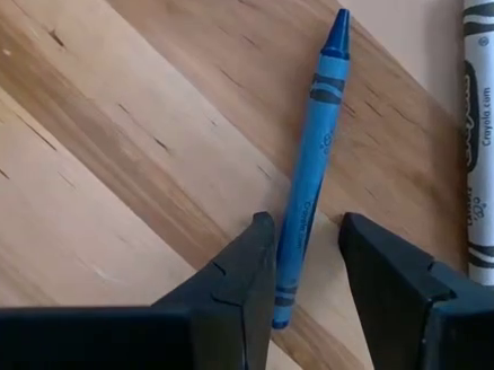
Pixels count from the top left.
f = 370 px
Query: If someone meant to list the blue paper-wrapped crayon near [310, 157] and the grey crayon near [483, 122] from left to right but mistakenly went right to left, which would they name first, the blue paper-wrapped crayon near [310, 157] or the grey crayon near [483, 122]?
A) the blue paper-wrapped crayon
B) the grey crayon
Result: B
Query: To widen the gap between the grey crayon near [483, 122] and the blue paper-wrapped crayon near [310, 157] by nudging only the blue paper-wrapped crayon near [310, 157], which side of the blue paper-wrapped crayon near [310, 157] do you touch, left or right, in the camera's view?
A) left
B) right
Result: B
